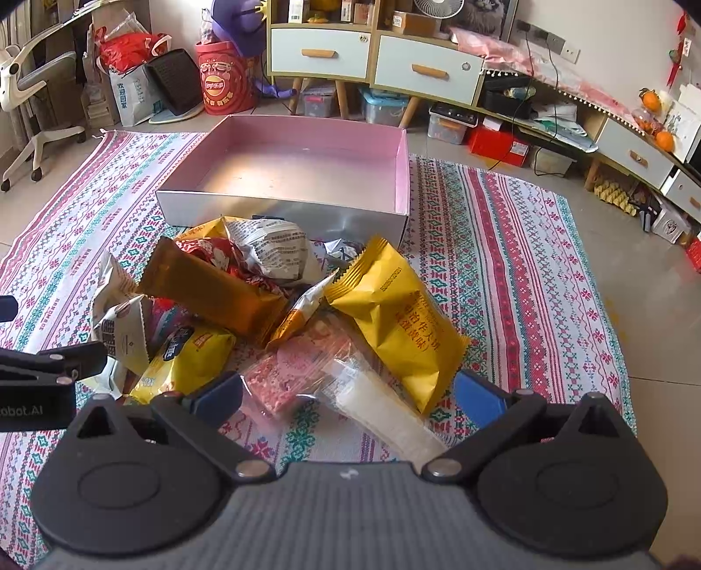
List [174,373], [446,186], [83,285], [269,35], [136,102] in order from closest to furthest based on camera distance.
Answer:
[174,373], [83,285], [446,186], [269,35], [136,102]

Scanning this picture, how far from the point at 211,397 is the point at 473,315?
23.8cm

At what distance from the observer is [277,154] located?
1.324 ft

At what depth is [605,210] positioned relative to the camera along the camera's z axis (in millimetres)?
1079

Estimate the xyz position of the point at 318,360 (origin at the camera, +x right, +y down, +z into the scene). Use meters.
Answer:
(-0.019, 0.040, 0.207)

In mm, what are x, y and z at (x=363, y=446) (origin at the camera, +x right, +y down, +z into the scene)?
(11, 98, 200)

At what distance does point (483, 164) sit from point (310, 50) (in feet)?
2.518

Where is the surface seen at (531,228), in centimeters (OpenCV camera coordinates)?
(23.6, -8.9, 36.5)

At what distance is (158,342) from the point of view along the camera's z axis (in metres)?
0.232

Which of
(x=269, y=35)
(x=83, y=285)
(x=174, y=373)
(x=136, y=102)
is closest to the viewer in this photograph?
(x=174, y=373)

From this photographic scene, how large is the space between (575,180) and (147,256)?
1624 millimetres

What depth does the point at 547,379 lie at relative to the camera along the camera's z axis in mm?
240

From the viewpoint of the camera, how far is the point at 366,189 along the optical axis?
1.208ft

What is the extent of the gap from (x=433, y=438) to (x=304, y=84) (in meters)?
1.311

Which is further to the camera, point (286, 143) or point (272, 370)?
point (286, 143)

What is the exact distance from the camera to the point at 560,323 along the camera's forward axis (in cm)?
27.6

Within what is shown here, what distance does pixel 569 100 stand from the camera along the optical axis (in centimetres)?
87.1

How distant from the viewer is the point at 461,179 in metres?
0.408

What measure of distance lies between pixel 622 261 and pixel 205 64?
1.832 meters

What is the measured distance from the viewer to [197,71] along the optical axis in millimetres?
1160

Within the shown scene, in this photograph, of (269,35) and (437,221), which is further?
(269,35)

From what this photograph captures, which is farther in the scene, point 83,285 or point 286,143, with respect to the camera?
point 286,143

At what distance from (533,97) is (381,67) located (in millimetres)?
580
